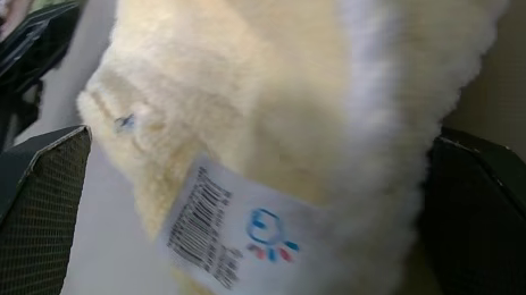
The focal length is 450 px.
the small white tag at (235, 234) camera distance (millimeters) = 86
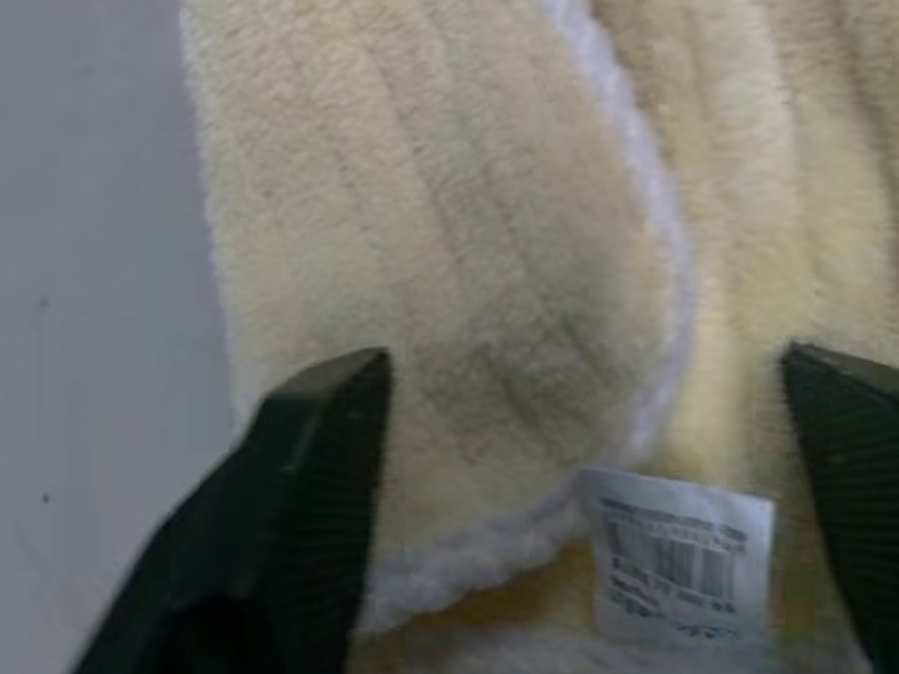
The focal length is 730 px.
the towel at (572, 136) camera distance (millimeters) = 99
